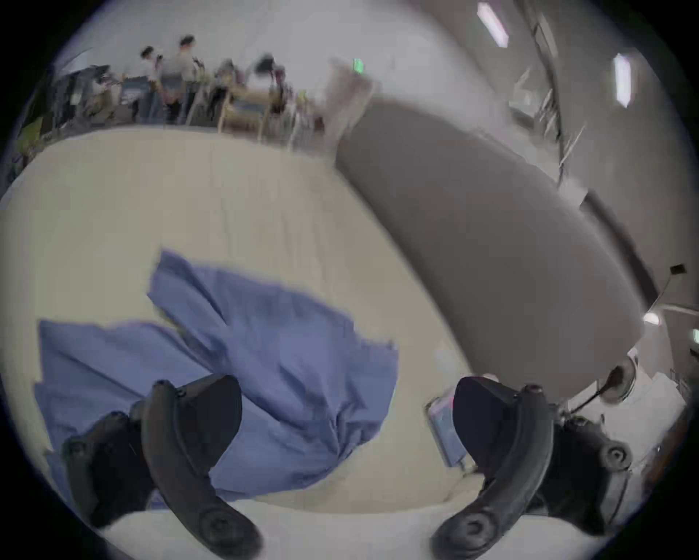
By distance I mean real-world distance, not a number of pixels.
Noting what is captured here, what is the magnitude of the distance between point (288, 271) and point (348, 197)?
24.02 inches

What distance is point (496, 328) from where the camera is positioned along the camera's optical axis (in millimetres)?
462

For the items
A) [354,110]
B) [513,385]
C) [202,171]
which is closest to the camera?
[513,385]

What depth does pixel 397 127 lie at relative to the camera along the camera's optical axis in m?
0.721

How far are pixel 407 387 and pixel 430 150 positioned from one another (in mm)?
734

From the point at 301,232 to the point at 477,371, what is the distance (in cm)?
65.9

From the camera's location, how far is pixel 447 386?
0.453m

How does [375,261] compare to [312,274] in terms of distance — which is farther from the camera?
[375,261]

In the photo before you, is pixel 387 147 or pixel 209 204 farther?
pixel 387 147

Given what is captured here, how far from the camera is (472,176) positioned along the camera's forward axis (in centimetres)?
49.2

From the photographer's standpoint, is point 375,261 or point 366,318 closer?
point 366,318

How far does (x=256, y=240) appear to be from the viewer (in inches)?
17.83

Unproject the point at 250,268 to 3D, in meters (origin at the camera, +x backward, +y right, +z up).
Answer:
(-0.390, -0.202, 0.025)

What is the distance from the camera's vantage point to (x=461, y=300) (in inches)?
21.52

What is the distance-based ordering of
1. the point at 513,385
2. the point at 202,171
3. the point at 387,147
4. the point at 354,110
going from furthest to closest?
the point at 354,110
the point at 387,147
the point at 202,171
the point at 513,385

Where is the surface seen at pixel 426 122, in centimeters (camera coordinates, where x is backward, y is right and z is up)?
(-60.9, 29.5, 60.8)

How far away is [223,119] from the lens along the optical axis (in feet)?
5.291

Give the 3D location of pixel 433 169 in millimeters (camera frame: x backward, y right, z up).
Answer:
(-596, 283, 376)

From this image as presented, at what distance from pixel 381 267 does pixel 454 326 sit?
29.6 cm

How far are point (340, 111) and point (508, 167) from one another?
21.476 ft

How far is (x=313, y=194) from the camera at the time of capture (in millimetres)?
825

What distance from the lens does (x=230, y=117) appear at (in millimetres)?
1632

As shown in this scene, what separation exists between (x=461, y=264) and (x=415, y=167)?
38.9 cm
